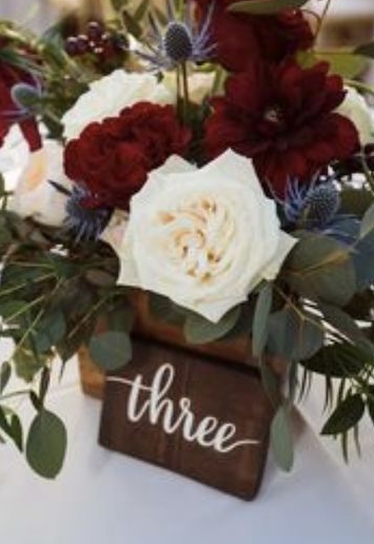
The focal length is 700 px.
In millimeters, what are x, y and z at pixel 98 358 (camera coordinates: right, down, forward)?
(-64, 63, 505)

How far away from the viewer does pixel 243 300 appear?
43 cm

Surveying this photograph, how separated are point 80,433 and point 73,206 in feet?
0.76

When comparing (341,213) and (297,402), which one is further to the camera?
(297,402)

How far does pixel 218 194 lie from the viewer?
42 centimetres

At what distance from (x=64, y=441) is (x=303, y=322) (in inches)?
7.5

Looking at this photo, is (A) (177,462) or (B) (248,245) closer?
(B) (248,245)

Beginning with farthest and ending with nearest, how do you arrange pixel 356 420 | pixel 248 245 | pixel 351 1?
pixel 351 1 → pixel 356 420 → pixel 248 245

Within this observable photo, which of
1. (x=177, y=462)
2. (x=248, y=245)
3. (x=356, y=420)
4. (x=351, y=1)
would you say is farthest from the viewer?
(x=351, y=1)

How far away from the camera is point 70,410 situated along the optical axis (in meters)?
0.66

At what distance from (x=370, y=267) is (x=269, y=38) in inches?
7.0

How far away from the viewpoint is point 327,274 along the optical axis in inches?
16.7

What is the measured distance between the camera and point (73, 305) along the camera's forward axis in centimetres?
52

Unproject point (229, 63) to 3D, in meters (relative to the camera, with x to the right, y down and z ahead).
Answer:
(0.03, -0.15, 0.49)

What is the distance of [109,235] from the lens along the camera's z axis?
491mm

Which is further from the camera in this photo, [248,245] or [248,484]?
[248,484]

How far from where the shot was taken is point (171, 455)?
23.1 inches

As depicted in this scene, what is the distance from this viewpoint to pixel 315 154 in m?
0.45

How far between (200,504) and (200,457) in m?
0.04

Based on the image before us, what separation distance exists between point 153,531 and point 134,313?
17 cm

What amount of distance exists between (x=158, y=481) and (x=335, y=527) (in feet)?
0.48

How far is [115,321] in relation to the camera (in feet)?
1.76

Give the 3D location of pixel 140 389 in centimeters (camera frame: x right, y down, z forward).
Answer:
(-4, 10, 58)
